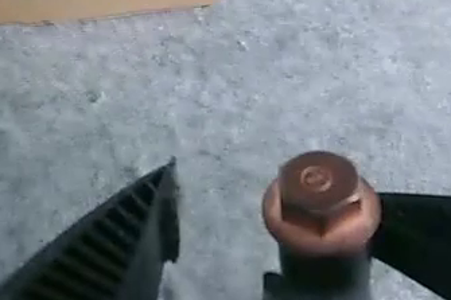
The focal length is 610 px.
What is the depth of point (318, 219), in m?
0.098
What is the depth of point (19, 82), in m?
0.248
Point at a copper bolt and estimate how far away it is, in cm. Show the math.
Position in the image: (321, 209)
Edges: (278, 177), (369, 238)
Size in pixels = √((369 − 278)² + (238 − 177)²) = 110 px
True size ≈ 1.8 cm
Distance from the camera = focal length × true size ÷ size in pixels = 610 × 1.8 ÷ 110 = 10.0 cm
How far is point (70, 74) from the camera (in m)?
0.260
